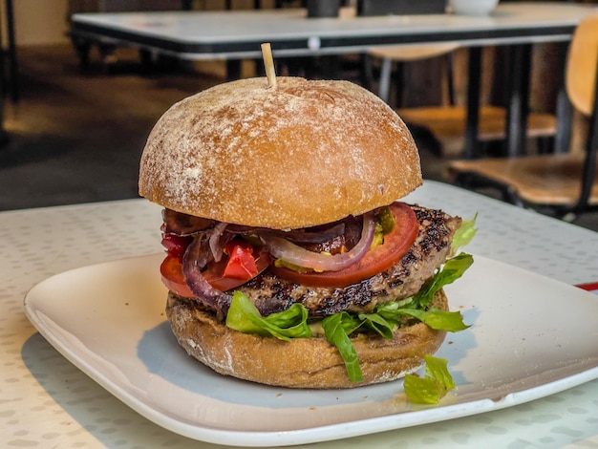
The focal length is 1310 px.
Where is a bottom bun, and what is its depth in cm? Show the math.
Location: (300, 352)
Edge pixels: (180, 342), (432, 353)
Apparent span = √((432 - 180)² + (353 - 342)²) = 252 px
True span ≈ 9.8 cm
Distance = focal length · true span / apparent span = 1310 · 9.8 / 252 = 50.9 cm
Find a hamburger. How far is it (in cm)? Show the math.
Location: (300, 235)
Edge pixels: (188, 97), (409, 373)
Apparent span = √((409 - 188)² + (373 - 97)²) = 354 px
True span ≈ 13.9 cm
Distance = focal length · true span / apparent span = 1310 · 13.9 / 354 = 51.4 cm
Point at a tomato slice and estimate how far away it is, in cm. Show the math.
Location: (372, 256)
Edge pixels: (303, 285), (417, 227)
Apparent span = √((417 - 303)² + (285 - 227)²) = 128 px
True span ≈ 5.1 cm
Distance = focal length · true span / apparent span = 1310 · 5.1 / 128 = 52.2 cm
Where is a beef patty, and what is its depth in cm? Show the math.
Location: (371, 288)
Edge pixels: (260, 310), (449, 245)
Apparent span = √((449 - 260)² + (310 - 245)²) = 200 px
True span ≈ 8.0 cm
Distance = focal length · true span / apparent span = 1310 · 8.0 / 200 = 52.4 cm
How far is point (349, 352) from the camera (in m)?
0.497
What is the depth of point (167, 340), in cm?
55.1
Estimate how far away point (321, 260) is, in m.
0.513
